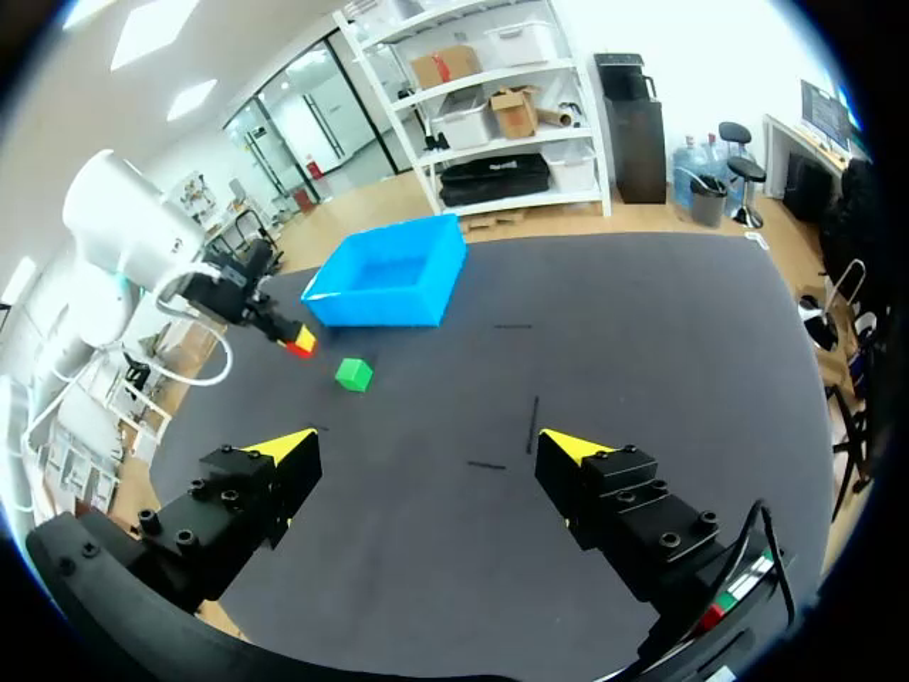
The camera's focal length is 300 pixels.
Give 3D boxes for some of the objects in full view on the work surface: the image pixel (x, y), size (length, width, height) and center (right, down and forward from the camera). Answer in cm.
- green cube: [352, 374]; [3.5, 3.4, 2.7]; [-12.4, 4.6, 36.2] cm

